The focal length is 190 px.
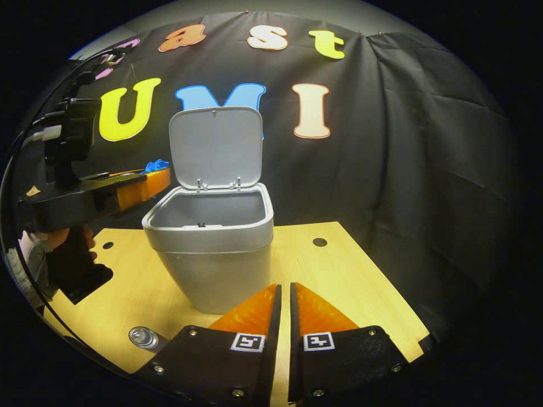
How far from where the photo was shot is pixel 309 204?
0.805 m

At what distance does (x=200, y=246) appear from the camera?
0.232m

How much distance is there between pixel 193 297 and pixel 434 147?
1007 mm

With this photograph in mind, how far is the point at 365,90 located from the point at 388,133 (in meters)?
0.276

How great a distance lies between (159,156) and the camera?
23.54 inches

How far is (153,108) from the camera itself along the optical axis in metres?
0.507

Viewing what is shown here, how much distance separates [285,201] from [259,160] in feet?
1.345

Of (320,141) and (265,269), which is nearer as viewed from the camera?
(265,269)

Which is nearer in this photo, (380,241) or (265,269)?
(265,269)

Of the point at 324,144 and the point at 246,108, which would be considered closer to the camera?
the point at 246,108

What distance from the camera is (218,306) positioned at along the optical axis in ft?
1.025

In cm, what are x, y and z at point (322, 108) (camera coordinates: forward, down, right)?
(64.7, -45.8, 20.1)

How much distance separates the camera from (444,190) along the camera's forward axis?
51.0 cm

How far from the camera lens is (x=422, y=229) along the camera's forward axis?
0.628 meters

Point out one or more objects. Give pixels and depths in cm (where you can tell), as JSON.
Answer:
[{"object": "black cloth wall", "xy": [410, 158], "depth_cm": 63.2}, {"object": "can", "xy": [143, 337]}, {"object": "wooden table", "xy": [360, 282], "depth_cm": 44.5}, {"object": "bin", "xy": [212, 249], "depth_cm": 23.6}]

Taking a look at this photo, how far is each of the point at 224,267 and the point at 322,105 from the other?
75.2 cm

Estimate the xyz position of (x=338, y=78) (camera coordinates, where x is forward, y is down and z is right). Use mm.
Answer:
(596, -653, 282)

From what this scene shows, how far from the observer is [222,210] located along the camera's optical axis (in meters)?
0.421
